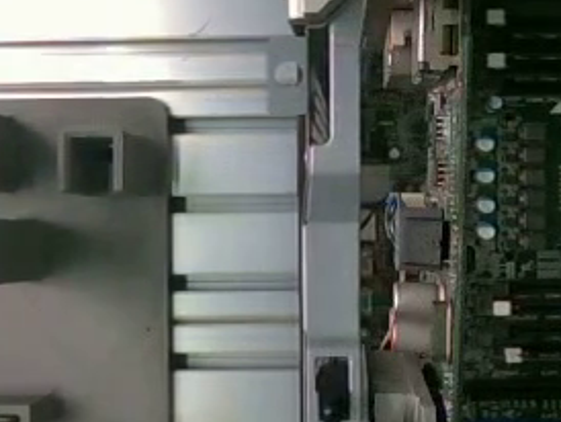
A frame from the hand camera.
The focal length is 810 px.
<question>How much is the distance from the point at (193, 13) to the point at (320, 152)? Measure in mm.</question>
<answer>Roughly 192 millimeters</answer>
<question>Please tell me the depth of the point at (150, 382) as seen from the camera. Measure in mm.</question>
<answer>Roughly 412 millimeters</answer>
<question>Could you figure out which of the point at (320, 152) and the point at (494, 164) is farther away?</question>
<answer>The point at (494, 164)</answer>
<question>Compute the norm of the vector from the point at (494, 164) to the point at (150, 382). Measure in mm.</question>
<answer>Roughly 202 millimeters</answer>
